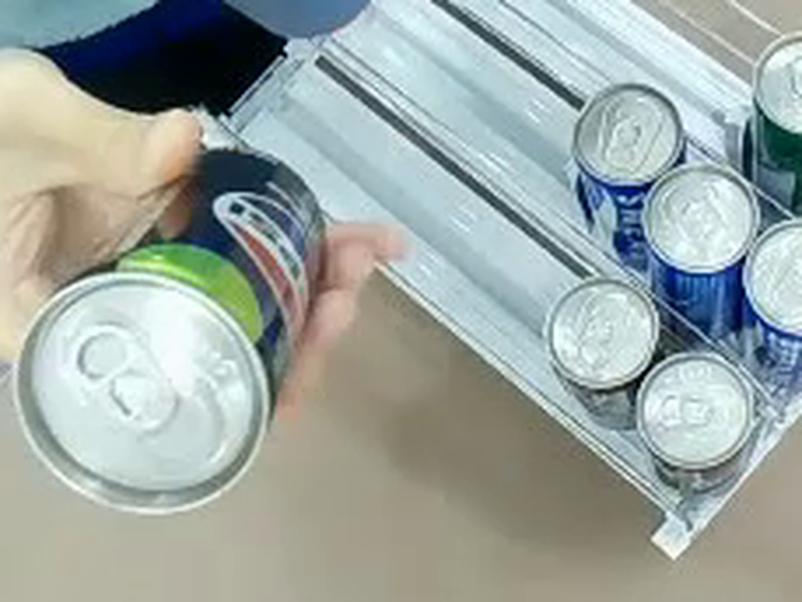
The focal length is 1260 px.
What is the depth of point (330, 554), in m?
0.685
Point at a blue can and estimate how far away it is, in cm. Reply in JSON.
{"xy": [705, 211], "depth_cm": 54.5}
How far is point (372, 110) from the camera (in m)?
0.753
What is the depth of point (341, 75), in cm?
76.5
